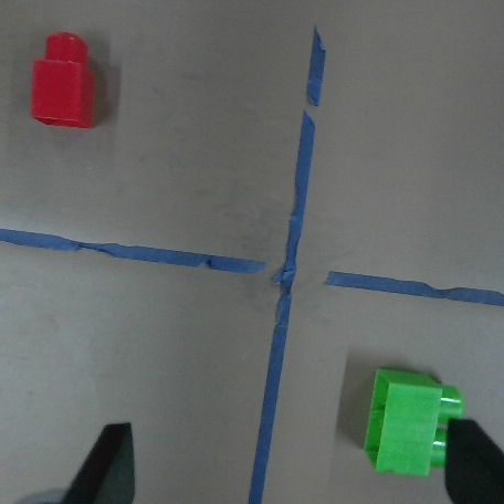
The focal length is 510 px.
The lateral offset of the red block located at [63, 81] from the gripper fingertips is 13.0cm to the left.
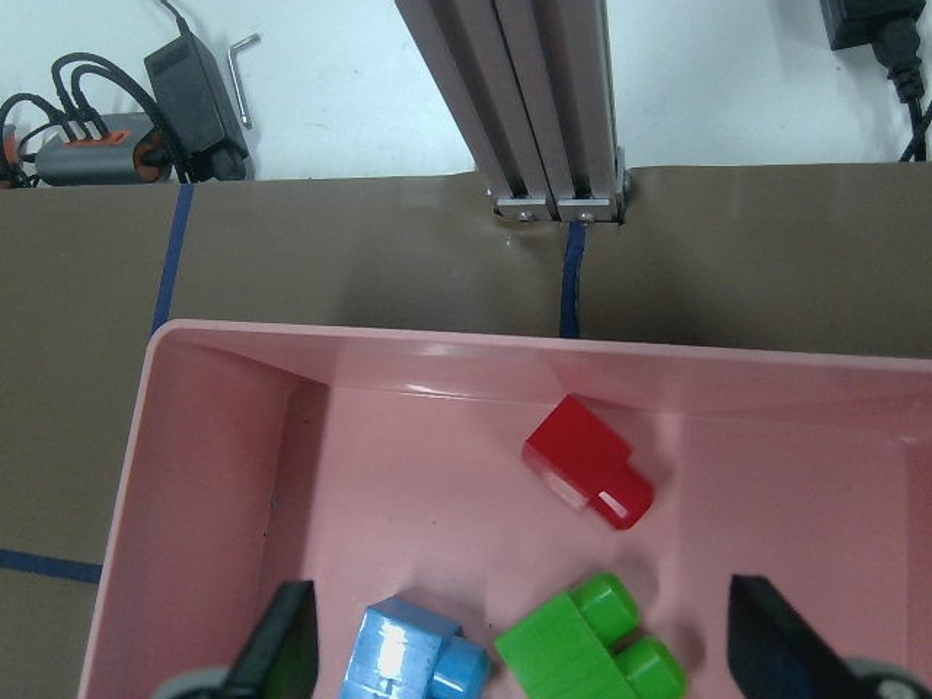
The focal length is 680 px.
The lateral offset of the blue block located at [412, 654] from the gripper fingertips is 3.7cm to the left.
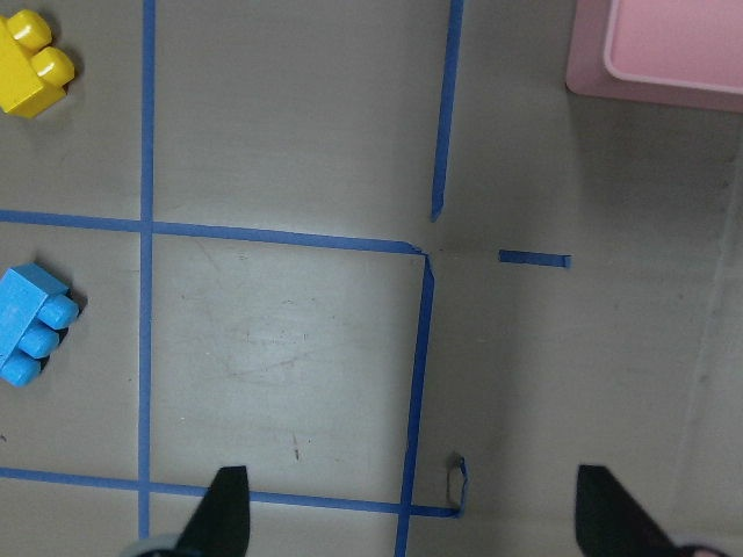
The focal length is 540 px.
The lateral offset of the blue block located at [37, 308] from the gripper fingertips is 28.7cm to the left.
